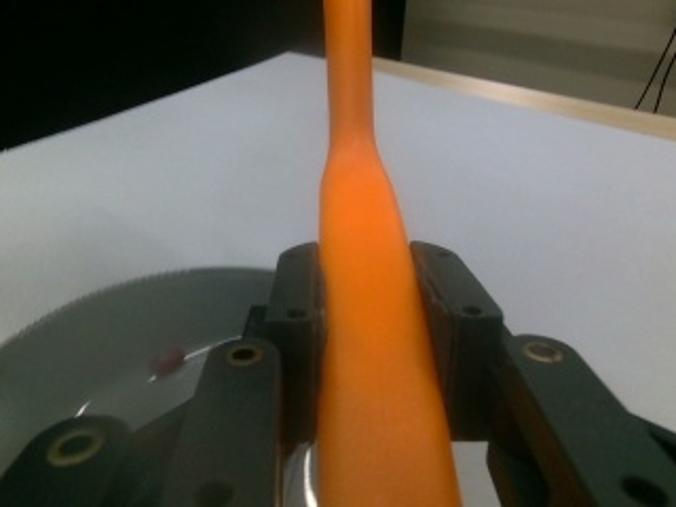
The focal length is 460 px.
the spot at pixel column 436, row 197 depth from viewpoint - 29.4 centimetres
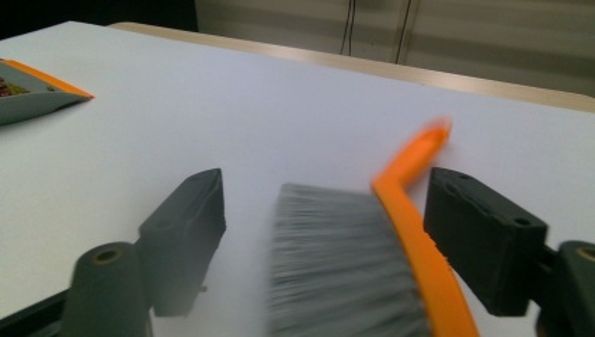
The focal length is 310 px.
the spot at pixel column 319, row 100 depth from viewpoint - 30.9 centimetres
